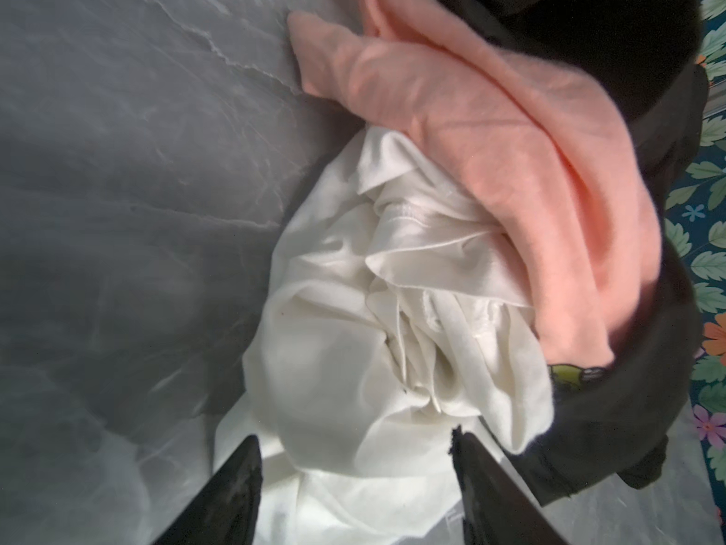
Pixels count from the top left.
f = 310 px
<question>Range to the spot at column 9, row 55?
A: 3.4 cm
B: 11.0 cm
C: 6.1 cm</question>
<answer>B</answer>
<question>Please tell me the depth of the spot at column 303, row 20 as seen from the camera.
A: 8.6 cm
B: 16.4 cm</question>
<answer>B</answer>
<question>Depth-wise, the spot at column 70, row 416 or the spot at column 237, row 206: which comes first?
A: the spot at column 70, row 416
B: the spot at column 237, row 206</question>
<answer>A</answer>
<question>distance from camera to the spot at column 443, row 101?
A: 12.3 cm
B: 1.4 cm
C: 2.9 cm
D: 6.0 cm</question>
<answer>A</answer>
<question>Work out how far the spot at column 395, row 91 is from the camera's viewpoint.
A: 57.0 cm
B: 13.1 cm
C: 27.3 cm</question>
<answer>B</answer>
